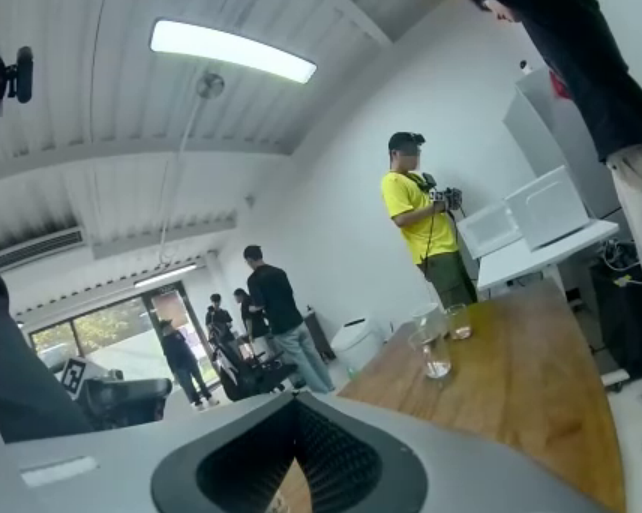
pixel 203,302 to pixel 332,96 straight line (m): 4.8
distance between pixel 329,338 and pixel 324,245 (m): 1.4
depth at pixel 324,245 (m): 2.9
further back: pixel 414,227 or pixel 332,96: pixel 332,96
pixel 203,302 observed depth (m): 4.8
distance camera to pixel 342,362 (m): 2.2
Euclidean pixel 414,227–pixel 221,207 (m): 3.2
